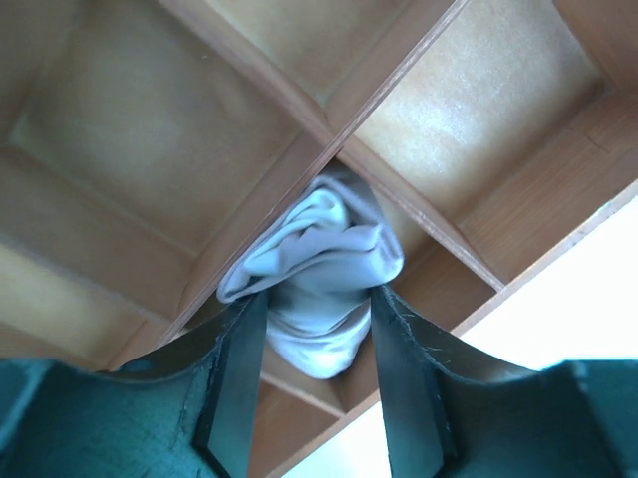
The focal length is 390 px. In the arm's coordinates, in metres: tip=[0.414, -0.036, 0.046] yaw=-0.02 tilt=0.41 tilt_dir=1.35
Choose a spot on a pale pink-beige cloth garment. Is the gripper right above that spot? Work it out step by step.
Pale pink-beige cloth garment: at (331, 248)
Where the gripper would land: (317, 288)
Gap right in the image ≈ 0.004 m
Gap up in the image ≈ 0.024 m
Image right, in the arm's axes = (cos(yaw), sin(yaw)) = (cos(-0.02), sin(-0.02)) = (1.000, -0.020)
Image up, in the arm's axes = (-sin(yaw), cos(yaw)) = (0.020, 1.000)
Move = gap right * image right + gap up * image up = 0.004 * (1.000, -0.020) + 0.024 * (0.020, 1.000) = (0.004, 0.024) m
Goal = tip + move = (0.414, -0.036) + (0.004, 0.024) = (0.418, -0.012) m
Distance to move = sqrt(0.004^2 + 0.024^2) = 0.024 m
Lined up (within 0.02 m)? 0.024 >= 0.02, so no
